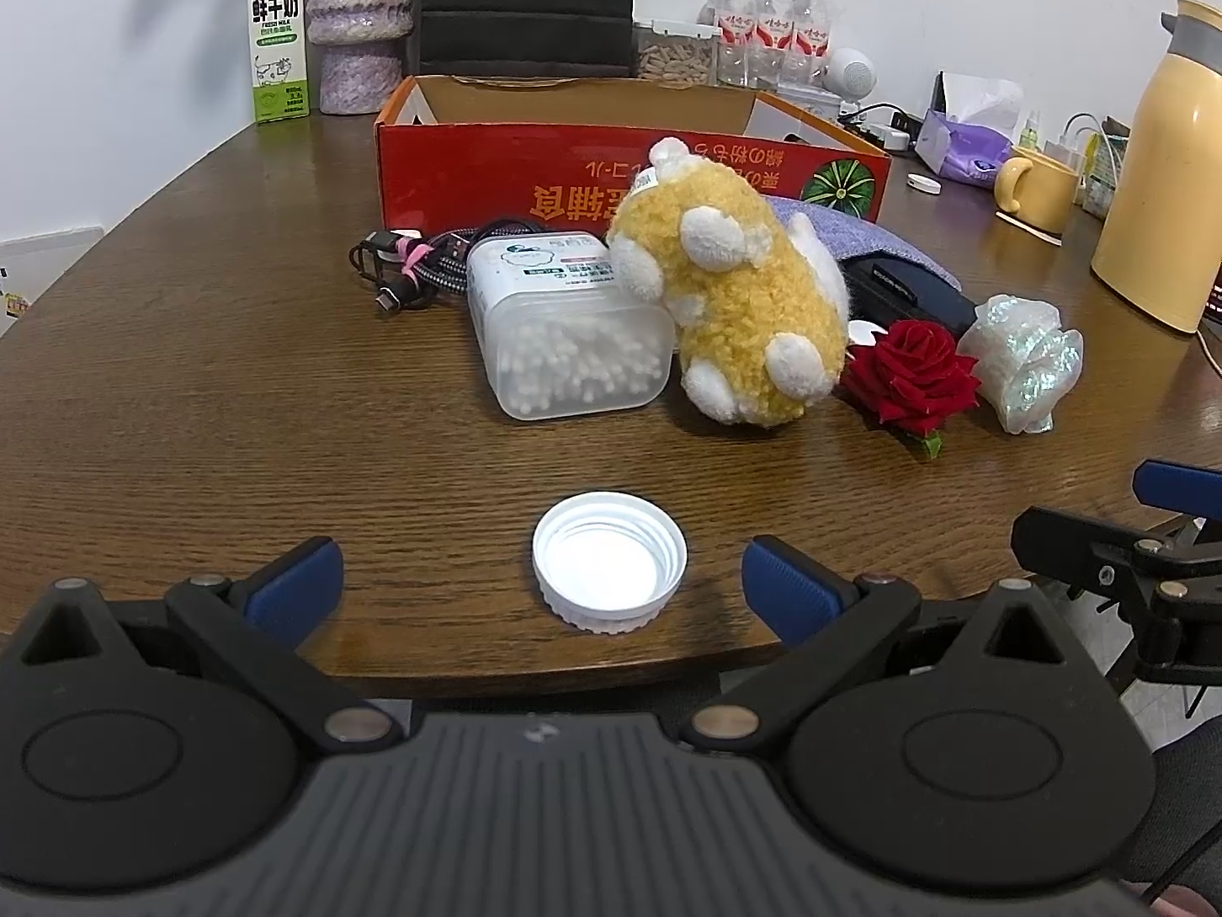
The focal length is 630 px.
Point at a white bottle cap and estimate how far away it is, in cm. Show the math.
Location: (610, 560)
Opposite edges: (531, 562), (687, 562)
Apparent size = 687 - 531 = 156 px
Real size ≈ 4.2 cm
Depth = focal length · real size / apparent size = 630 · 4.2 / 156 = 17.0 cm
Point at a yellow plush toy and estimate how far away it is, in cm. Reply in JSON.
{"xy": [735, 299], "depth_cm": 19.9}
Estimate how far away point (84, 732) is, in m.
0.046
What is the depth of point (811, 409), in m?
0.243
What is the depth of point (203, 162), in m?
0.547
